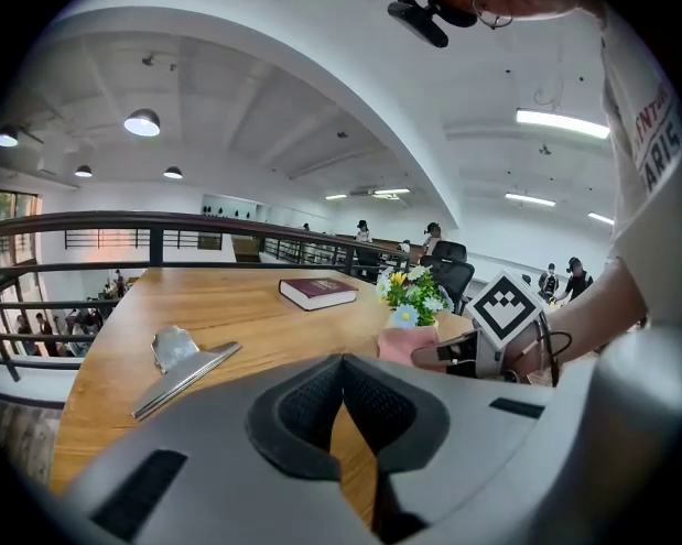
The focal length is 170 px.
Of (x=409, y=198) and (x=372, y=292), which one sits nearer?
(x=372, y=292)

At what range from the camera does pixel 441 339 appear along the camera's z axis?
40.0 centimetres

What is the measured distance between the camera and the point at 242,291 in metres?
0.48

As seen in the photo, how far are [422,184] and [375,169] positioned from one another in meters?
2.71

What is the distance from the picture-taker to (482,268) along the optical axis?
4145 millimetres

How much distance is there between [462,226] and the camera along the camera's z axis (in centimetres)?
442.7

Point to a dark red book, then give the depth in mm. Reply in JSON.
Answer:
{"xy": [317, 291], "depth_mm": 480}

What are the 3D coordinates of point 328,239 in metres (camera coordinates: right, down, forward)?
(-0.087, -0.237, 1.175)

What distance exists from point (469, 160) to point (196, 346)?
4.96 metres

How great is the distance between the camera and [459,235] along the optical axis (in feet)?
14.74

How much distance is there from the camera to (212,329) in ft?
0.86

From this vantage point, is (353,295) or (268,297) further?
(353,295)

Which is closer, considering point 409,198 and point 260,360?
point 260,360

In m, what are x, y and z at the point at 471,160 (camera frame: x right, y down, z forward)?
(2.986, -2.599, 2.817)

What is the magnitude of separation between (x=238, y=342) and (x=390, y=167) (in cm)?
525.6

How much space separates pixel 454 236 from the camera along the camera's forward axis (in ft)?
15.07

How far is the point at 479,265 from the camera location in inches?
164.79

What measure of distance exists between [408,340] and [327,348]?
14.7 centimetres
